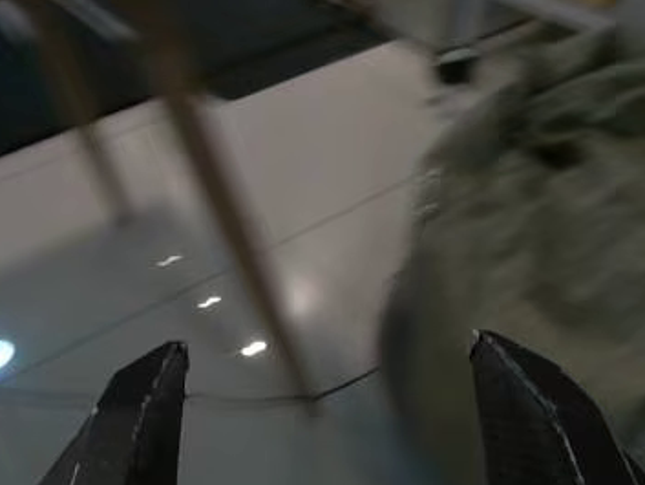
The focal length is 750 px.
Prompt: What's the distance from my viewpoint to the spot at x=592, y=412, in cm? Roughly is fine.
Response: The spot at x=592, y=412 sits about 9cm away.

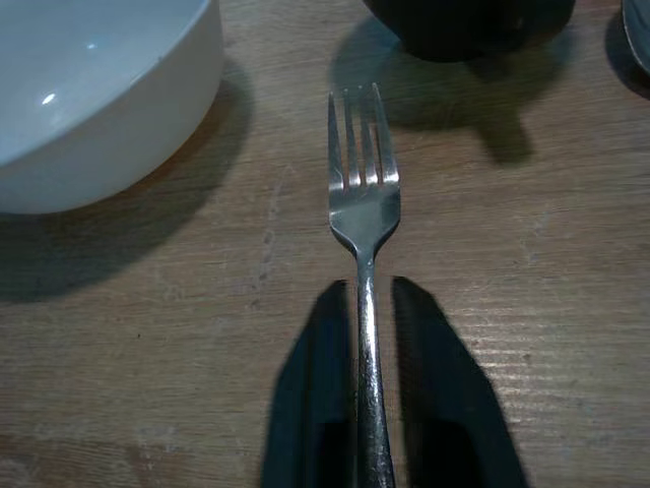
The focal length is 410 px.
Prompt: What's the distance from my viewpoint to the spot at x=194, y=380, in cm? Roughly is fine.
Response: The spot at x=194, y=380 sits about 11cm away.

